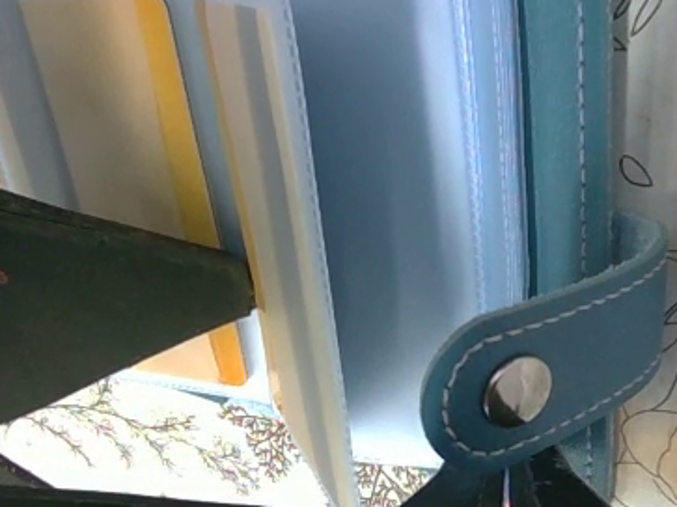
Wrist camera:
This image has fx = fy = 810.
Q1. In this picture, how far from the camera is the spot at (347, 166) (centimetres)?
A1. Approximately 13.9 centimetres.

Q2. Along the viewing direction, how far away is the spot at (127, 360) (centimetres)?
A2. The camera is 18.1 centimetres from the spot at (127, 360).

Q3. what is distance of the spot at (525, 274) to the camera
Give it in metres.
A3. It's 0.125 metres away.

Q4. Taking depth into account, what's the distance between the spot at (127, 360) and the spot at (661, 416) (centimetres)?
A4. roughly 11.1 centimetres

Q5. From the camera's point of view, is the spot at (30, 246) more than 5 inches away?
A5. yes

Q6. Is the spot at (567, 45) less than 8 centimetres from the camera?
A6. no

